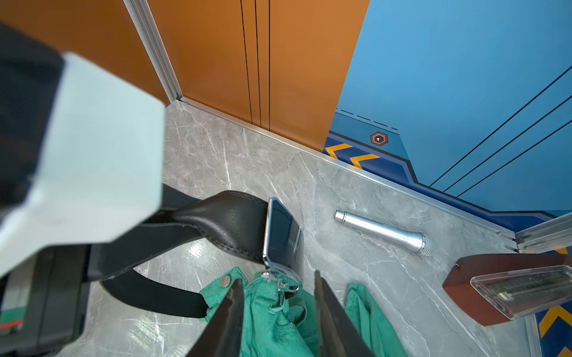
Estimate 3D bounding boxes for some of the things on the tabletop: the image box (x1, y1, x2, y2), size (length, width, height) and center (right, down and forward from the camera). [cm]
- silver microphone: [334, 210, 436, 256], [23.0, 3.8, 4.7], [23.7, 12.6, 50.9] cm

